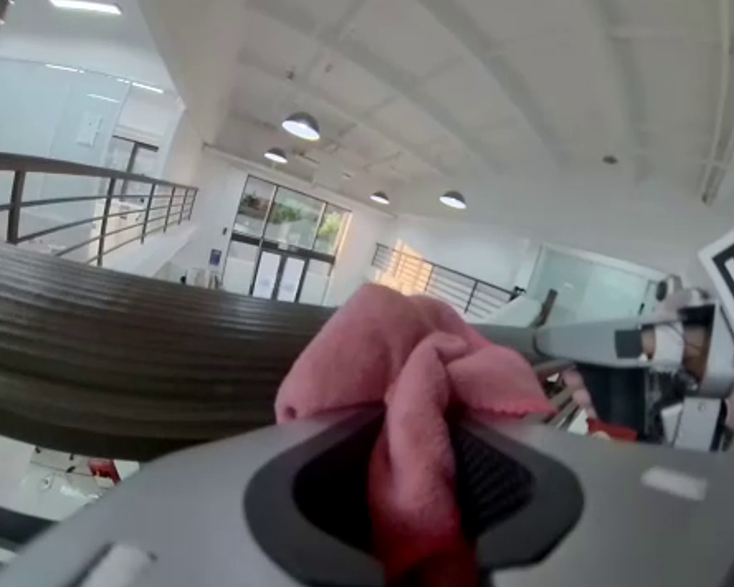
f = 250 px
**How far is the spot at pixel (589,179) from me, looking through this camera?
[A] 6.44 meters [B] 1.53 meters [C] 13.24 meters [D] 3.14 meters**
[D] 3.14 meters

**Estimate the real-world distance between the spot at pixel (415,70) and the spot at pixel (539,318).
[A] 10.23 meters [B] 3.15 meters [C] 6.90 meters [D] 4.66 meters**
[D] 4.66 meters

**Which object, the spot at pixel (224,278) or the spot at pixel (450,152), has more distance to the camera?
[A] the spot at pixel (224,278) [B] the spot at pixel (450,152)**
[A] the spot at pixel (224,278)

